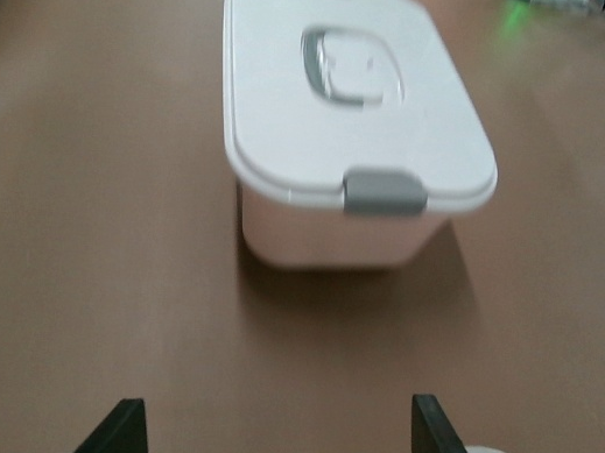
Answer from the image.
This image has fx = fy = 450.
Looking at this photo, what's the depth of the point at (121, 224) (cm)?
~46.7 centimetres.
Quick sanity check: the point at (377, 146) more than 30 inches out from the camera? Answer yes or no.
No.
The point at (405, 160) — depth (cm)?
~37.0 centimetres.
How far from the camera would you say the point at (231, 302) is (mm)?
~437 millimetres.
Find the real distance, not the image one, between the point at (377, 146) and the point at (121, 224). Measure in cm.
~27.2 centimetres.
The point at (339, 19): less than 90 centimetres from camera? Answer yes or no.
Yes.
